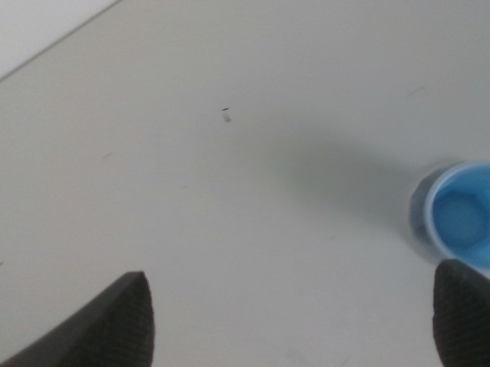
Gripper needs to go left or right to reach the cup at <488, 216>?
right
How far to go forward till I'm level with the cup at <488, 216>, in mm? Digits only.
223
